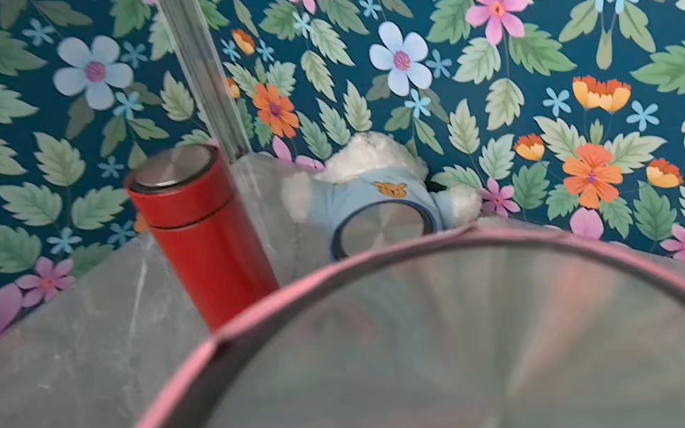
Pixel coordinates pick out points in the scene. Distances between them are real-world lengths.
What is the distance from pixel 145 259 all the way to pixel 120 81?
0.730 feet

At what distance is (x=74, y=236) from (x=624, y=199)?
706mm

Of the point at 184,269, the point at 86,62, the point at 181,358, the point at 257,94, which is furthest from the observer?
the point at 257,94

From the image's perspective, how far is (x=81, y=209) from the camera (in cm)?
74.7

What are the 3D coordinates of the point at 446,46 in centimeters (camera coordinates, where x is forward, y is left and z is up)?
(52.2, -12.1, 18.1)

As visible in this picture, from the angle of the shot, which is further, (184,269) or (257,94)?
(257,94)

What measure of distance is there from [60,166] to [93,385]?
0.277 meters

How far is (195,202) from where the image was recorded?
382 mm

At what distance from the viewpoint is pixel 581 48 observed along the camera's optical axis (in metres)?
0.424

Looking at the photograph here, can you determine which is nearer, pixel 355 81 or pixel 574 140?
pixel 574 140

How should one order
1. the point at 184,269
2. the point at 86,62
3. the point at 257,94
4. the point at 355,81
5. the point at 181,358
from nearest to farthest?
the point at 184,269 → the point at 181,358 → the point at 355,81 → the point at 86,62 → the point at 257,94

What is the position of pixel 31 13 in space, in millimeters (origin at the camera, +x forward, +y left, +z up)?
(642, 333, 216)

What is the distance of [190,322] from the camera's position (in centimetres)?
60.3

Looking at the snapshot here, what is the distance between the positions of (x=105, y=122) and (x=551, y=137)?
0.581 meters

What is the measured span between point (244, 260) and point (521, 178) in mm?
332

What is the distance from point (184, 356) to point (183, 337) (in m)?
0.027

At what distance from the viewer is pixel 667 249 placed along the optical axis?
48.1 cm

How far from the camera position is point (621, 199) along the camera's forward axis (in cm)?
48.5

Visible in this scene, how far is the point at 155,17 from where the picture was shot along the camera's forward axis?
2.380 ft

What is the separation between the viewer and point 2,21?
63.0cm

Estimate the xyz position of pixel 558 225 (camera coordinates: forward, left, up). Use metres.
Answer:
(0.561, -0.276, -0.016)

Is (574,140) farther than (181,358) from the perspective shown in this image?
No

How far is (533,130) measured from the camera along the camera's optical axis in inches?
20.06
